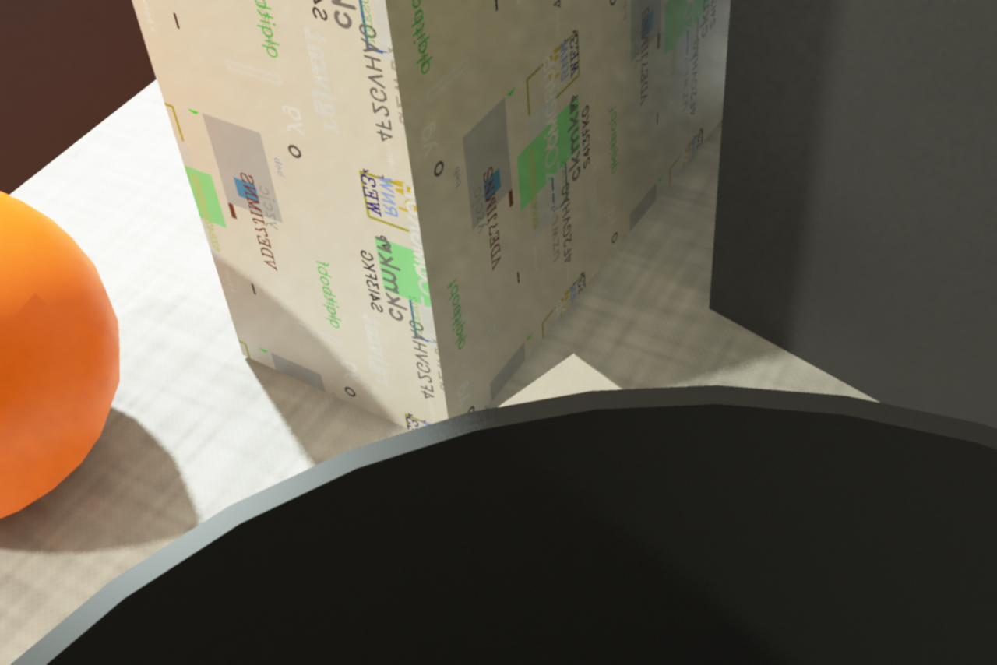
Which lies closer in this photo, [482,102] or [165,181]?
[482,102]

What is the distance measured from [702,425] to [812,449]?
0.013 m

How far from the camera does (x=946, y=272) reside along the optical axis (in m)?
0.232

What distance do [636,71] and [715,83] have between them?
55 millimetres

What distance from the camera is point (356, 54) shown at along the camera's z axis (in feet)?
0.653

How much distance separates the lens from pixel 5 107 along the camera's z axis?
140.8 centimetres

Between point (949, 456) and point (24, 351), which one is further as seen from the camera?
point (24, 351)

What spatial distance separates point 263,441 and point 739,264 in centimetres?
11.3

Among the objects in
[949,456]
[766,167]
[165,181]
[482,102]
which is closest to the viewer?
[949,456]

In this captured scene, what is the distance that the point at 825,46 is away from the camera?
0.223 metres

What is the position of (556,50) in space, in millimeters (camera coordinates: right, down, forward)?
(12, -56, 242)

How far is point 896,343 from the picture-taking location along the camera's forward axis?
0.252 m

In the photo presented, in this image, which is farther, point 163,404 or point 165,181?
point 165,181

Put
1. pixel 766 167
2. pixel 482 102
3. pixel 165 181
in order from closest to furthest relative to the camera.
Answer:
pixel 482 102
pixel 766 167
pixel 165 181

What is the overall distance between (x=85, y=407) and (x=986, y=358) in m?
0.176

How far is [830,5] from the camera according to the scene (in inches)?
8.53

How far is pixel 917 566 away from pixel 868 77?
10.2 centimetres

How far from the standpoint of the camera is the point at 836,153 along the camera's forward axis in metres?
0.235

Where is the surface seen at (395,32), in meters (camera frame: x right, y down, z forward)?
(-0.016, -0.047, 0.193)

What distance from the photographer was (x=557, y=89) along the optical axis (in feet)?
0.814

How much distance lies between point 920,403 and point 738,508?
0.386 feet

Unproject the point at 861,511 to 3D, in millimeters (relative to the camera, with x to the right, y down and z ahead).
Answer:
(44, 22, 149)

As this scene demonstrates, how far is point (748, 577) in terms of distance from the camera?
16.3 centimetres
